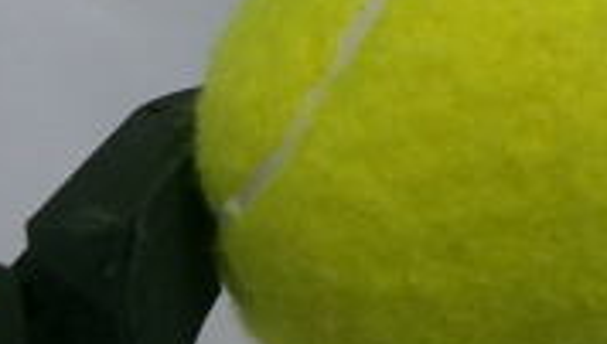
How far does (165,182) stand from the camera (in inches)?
3.02

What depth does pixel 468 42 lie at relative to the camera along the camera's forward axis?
0.209 feet

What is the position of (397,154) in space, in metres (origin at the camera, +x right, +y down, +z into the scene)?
(0.008, -0.002, 0.066)

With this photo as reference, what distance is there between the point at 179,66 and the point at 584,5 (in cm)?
21.6

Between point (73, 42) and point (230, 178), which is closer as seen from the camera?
point (230, 178)

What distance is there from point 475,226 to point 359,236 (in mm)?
11

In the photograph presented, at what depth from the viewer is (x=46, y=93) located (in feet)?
0.853

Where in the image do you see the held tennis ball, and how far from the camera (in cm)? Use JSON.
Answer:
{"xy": [485, 151], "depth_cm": 6.4}

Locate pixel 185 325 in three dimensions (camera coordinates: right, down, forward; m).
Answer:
(-0.012, 0.016, 0.084)

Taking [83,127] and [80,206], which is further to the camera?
[83,127]

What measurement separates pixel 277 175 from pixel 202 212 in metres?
0.018

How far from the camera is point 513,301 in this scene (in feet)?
0.217

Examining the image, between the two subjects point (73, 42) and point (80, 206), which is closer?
point (80, 206)

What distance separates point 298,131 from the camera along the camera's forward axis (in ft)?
0.228

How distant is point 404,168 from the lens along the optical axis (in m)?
0.066

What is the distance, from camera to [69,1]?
275 mm

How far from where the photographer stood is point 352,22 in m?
0.067

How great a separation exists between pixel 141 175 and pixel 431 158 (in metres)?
0.030
